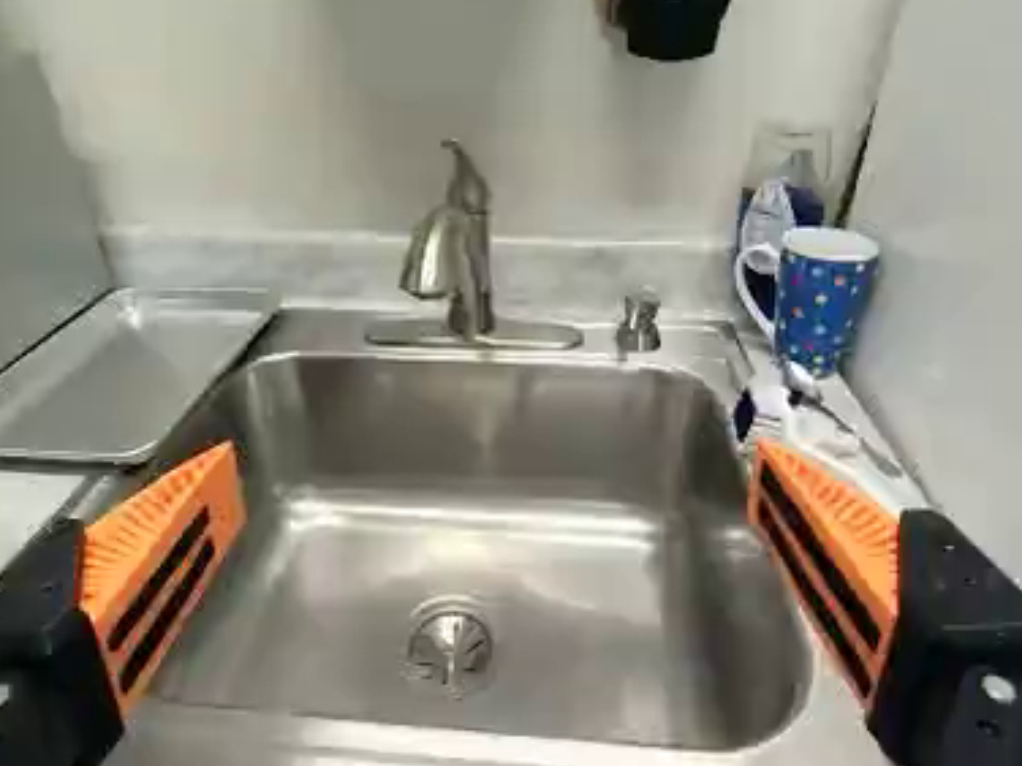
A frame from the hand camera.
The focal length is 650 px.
> Suppose the picture is mirrored left-to-right. Is the faucet located at (449, 243) then to the right or left of the dotted blue mug located at (824, 264)?
right
> If this image were split down the middle into two tiles, which tile would lack the shallow metal tray located at (104, 387), left or right?
right
> If I poke the left side of the dotted blue mug located at (824, 264), as seen in the image, does it move closer to the faucet located at (449, 243)?
no
